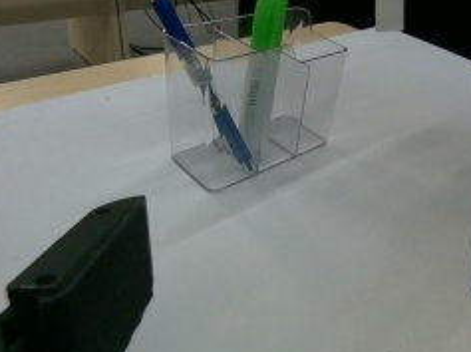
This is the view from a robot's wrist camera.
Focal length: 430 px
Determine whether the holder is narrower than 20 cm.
yes
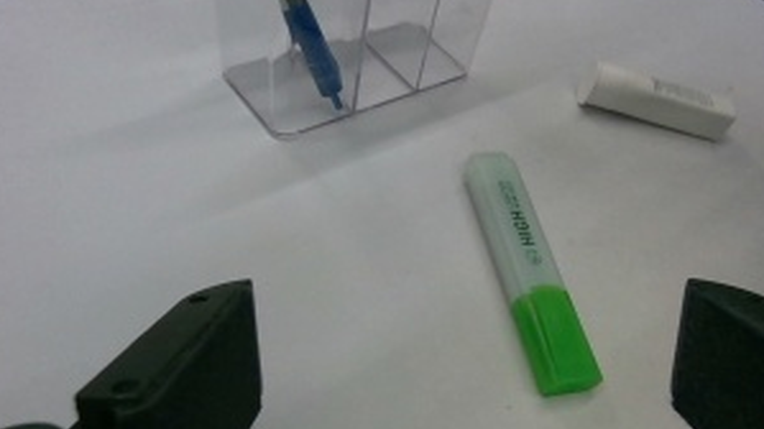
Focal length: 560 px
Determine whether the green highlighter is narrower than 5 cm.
yes
